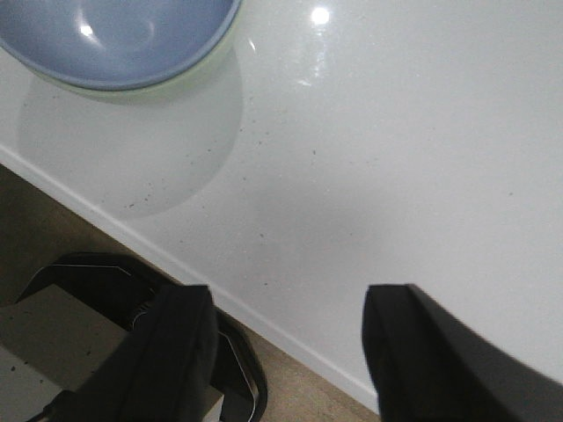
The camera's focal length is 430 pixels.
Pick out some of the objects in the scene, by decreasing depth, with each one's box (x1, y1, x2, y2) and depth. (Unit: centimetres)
1. blue bowl: [0, 0, 242, 91]; 28.3 cm
2. black and gray chair: [19, 253, 267, 422]; 8.6 cm

